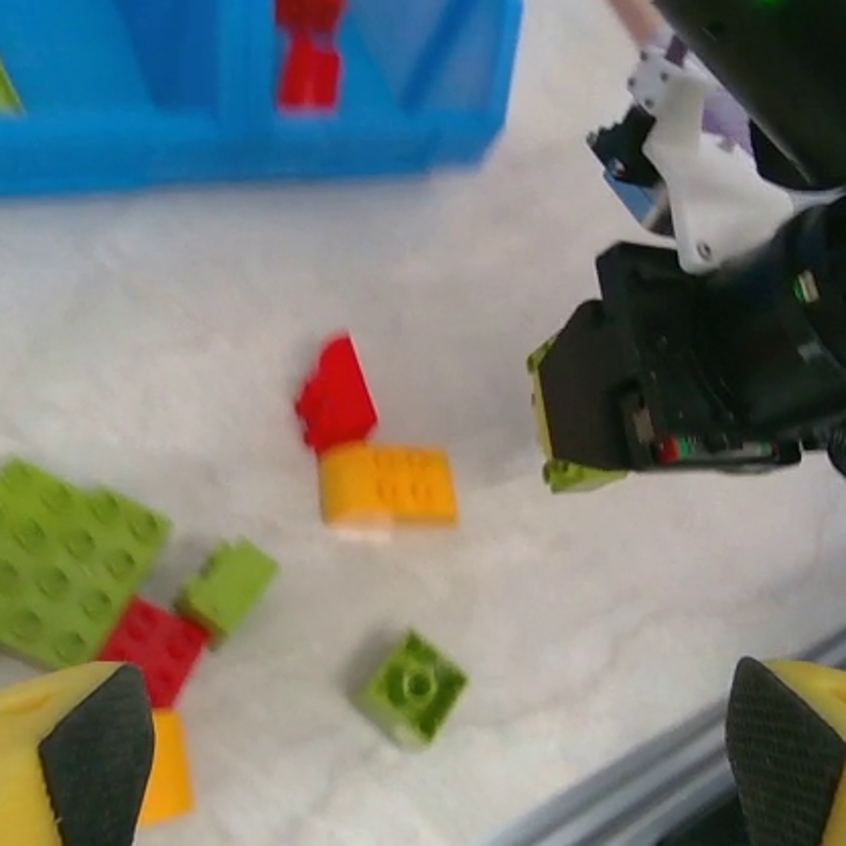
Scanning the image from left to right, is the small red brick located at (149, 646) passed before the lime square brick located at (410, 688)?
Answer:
yes
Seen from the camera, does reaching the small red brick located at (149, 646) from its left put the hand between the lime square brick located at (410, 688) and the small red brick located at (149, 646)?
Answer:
no
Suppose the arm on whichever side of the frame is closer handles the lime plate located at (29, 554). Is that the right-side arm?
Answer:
no
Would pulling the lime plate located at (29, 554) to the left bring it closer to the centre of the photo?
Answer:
no
